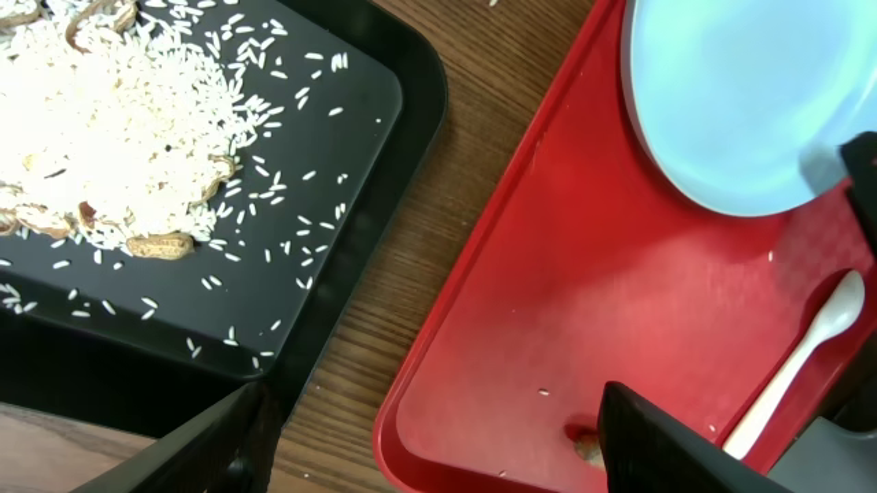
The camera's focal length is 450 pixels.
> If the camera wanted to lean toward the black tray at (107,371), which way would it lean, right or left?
Left
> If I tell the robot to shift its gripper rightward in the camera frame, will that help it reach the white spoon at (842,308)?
Yes
